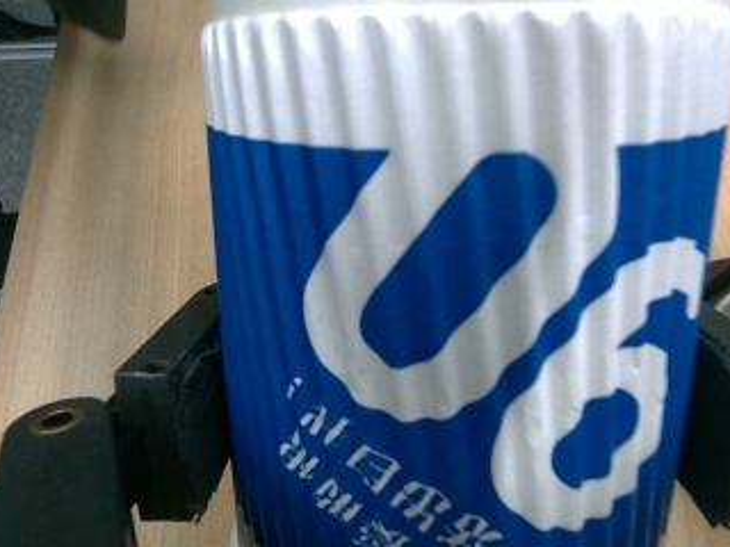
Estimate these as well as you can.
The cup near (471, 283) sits 5 centimeters from the camera.
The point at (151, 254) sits 20 centimeters from the camera.
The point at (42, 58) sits 119 centimeters from the camera.
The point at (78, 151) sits 22 centimeters from the camera.
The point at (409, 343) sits 5 centimeters from the camera.
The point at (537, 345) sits 5 centimeters from the camera.
